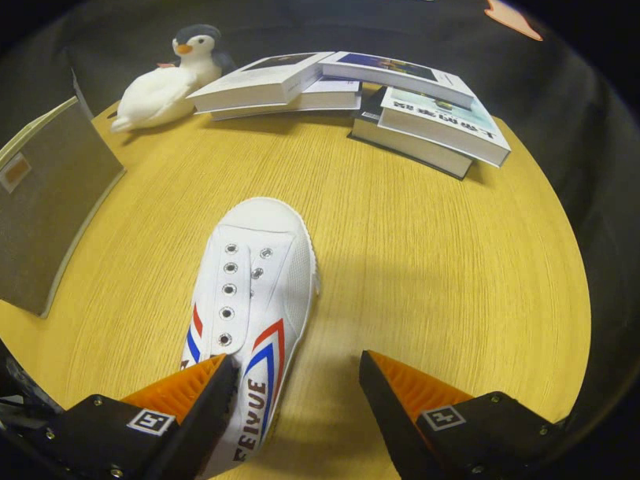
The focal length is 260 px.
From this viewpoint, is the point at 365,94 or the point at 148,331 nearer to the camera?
the point at 148,331

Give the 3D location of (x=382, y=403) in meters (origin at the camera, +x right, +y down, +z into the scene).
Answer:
(0.033, 0.090, 0.100)

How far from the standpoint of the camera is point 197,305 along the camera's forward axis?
155mm

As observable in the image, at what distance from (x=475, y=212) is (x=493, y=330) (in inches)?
5.86

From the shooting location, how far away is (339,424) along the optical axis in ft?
0.502

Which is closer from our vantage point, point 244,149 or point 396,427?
point 396,427

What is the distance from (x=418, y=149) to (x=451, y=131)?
0.179ft

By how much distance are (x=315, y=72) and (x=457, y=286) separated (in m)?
0.384

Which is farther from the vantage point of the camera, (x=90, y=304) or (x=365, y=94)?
(x=365, y=94)

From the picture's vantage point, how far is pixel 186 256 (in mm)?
233

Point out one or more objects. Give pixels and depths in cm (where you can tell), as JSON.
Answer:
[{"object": "wooden counter", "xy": [438, 280], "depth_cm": 22.0}, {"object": "storage box", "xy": [32, 213]}, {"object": "plush penguin", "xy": [166, 83], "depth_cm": 30.1}, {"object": "single white canvas shoe", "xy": [257, 296], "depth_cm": 15.9}]

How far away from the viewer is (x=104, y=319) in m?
0.191

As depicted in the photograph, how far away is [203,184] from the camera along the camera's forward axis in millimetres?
285

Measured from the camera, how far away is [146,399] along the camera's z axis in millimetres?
72

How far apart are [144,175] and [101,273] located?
17.6 cm

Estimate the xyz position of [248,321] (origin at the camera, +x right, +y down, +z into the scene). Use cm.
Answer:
(-4.4, 5.8, 14.9)

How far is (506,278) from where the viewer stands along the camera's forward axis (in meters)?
0.219

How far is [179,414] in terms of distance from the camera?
68 millimetres
